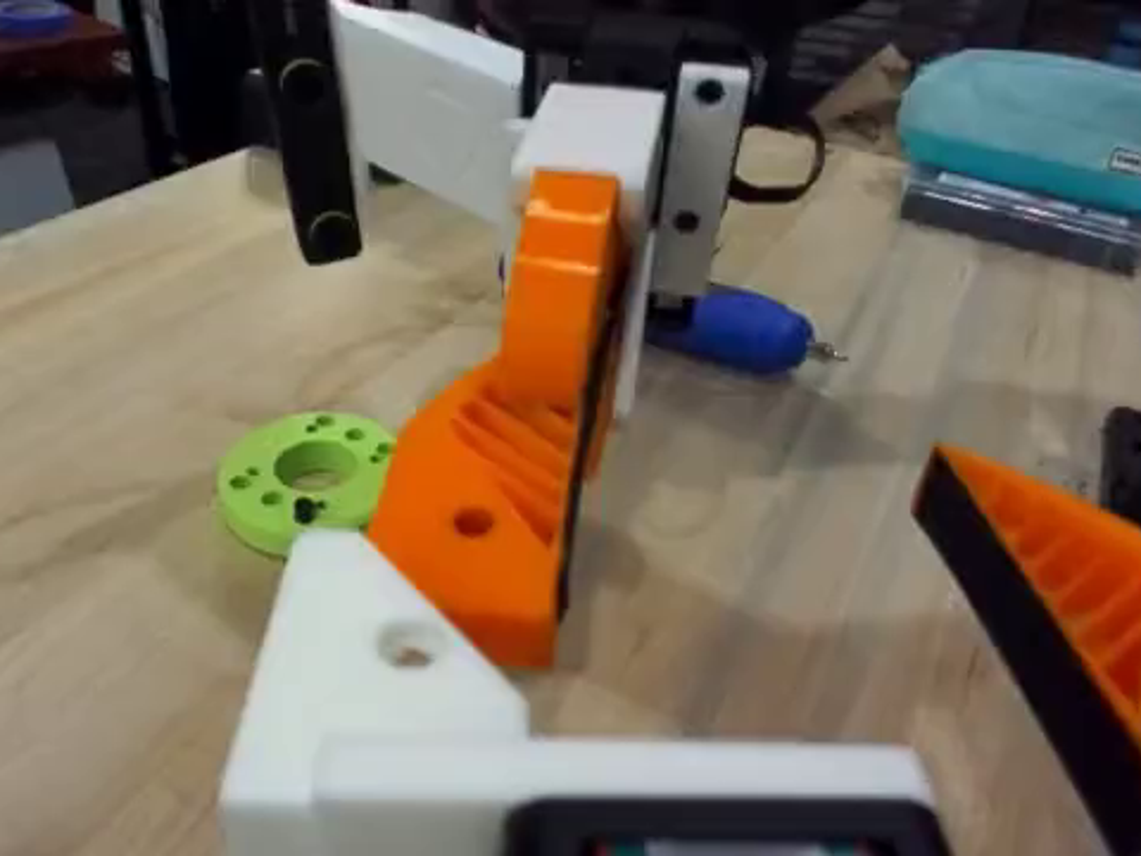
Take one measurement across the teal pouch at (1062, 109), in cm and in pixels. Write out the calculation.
True size ≈ 11.4 cm
Edges: (1045, 193), (1074, 58)
Apparent size = √((1074 - 1045)² + (193 - 58)²) = 138 px
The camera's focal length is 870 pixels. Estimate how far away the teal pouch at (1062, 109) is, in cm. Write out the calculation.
Distance from the camera = focal length × true size / apparent size = 870 × 11.4 / 138 = 71.9 cm
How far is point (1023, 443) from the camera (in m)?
0.501
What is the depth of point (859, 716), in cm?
34.3
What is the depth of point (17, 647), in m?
0.337
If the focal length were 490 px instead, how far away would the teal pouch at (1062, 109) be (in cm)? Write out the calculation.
Distance from the camera = focal length × true size / apparent size = 490 × 11.4 / 138 = 40.5 cm
